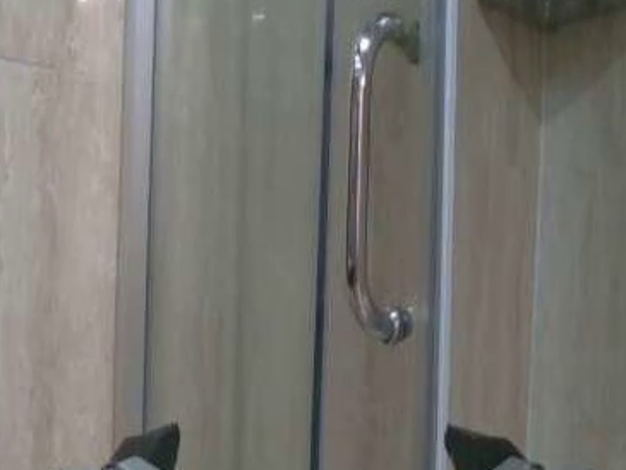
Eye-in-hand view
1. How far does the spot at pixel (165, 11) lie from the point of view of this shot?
about 68.8 centimeters
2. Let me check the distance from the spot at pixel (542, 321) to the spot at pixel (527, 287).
about 6.1 centimeters
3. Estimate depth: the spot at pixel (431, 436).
about 35.0 centimeters
